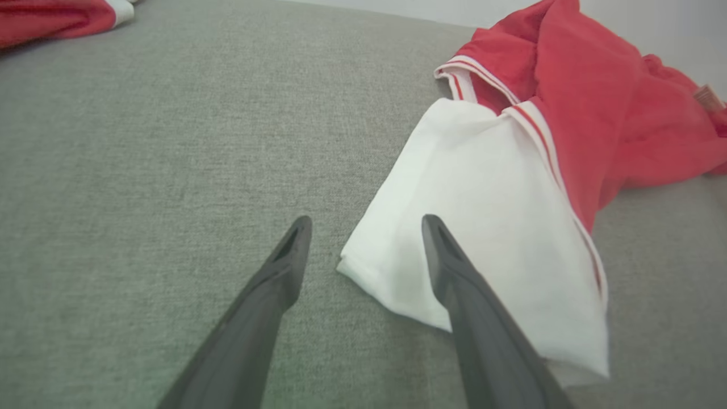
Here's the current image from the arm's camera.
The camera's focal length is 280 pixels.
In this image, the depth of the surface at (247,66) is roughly 17.8 centimetres.
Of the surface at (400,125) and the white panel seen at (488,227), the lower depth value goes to the white panel seen at (488,227).
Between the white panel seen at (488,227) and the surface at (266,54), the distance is 18.7 centimetres.
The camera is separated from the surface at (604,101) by 15.0 centimetres.
